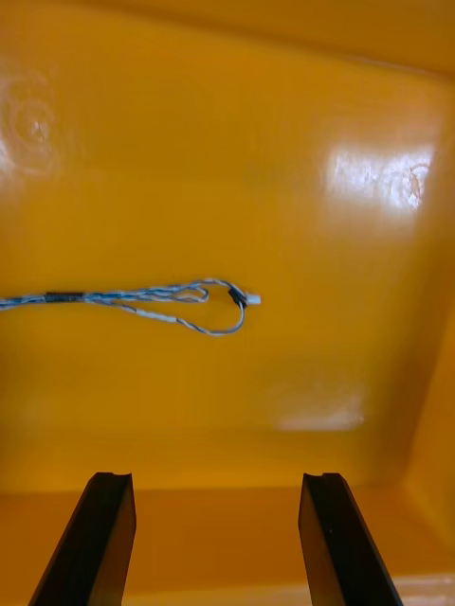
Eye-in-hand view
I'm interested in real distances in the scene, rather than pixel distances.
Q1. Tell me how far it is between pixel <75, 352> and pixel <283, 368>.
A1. 0.125m

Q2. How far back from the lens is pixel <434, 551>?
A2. 0.229m

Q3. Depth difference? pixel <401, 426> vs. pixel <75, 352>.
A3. 0.053m

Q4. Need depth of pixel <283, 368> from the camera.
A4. 0.236m

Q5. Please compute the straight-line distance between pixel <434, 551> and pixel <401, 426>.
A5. 0.075m

